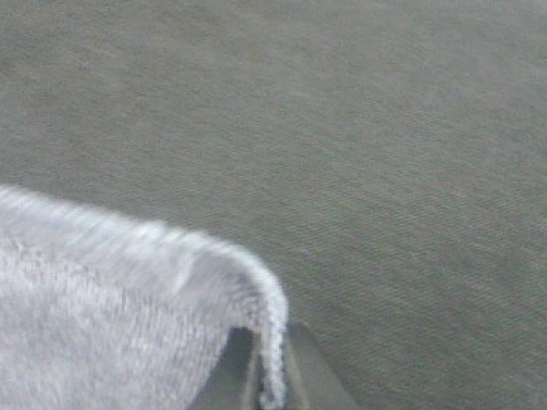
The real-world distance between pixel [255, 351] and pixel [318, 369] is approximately 1 cm.
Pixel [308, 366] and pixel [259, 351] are 1 cm apart.
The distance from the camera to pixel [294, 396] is 9 cm.
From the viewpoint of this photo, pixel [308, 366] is 10 cm away.
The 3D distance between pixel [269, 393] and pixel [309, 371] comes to 1 cm.
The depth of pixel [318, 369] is 10 cm.
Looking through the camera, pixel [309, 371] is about 10 cm away.
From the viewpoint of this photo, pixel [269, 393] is 10 cm away.
